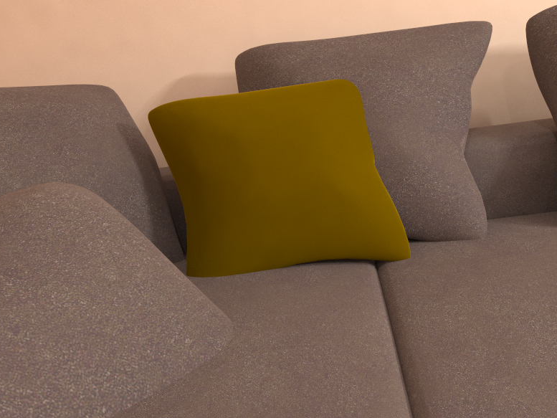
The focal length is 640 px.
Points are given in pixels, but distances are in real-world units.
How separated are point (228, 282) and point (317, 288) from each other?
0.22 m

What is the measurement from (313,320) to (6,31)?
160 cm

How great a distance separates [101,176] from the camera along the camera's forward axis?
5.21 ft

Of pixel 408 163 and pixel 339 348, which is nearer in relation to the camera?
pixel 339 348

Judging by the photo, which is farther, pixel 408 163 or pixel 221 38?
pixel 221 38

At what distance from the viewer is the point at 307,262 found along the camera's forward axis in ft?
5.19

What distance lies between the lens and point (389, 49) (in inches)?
69.0

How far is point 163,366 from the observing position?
1062 millimetres

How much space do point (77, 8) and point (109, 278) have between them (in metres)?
1.38

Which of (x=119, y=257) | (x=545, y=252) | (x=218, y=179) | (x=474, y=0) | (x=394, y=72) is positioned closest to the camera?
(x=119, y=257)

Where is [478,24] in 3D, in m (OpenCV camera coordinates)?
(0.57, -0.53, 1.78)

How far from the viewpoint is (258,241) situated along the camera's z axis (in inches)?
59.8

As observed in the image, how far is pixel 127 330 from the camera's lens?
41.6 inches

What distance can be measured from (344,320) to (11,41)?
162cm

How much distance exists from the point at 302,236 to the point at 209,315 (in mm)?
394

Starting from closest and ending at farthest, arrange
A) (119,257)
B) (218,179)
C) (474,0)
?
1. (119,257)
2. (218,179)
3. (474,0)

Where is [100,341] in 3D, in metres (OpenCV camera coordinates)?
(-0.28, 0.21, 1.02)

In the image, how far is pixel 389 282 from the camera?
56.8 inches

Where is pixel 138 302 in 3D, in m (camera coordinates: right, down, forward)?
(-0.24, 0.16, 1.09)

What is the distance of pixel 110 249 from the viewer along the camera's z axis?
1.14m

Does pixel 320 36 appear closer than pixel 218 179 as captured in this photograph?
No

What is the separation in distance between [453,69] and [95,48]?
121 cm

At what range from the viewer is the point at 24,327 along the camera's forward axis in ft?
3.21
